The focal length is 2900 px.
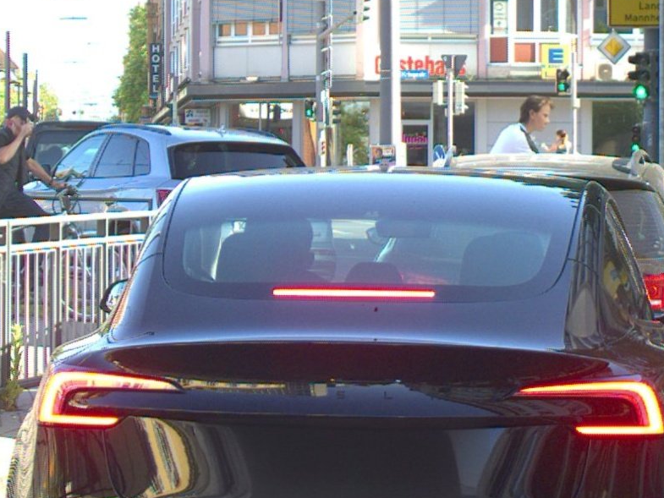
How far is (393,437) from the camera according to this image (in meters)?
6.87

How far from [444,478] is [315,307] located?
64 cm

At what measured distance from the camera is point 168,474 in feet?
22.7

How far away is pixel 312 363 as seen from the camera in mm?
6867

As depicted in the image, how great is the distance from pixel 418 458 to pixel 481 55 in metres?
70.0

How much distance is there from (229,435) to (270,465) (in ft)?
0.39

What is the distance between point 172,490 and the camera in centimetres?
702

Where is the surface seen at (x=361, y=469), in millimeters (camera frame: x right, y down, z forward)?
(70, 518, 6860)

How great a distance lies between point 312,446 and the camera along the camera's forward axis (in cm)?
685

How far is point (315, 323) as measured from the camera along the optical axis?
6.93m

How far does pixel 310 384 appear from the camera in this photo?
22.4 ft

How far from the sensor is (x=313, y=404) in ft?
22.5

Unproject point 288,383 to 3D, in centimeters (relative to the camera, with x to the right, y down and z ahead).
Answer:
(-10, 31, 683)

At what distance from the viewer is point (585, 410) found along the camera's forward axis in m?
6.92

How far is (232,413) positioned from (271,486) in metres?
0.20

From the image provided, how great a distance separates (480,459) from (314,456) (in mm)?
391

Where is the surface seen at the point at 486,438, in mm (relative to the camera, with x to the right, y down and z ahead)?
(362, 440, 6804)
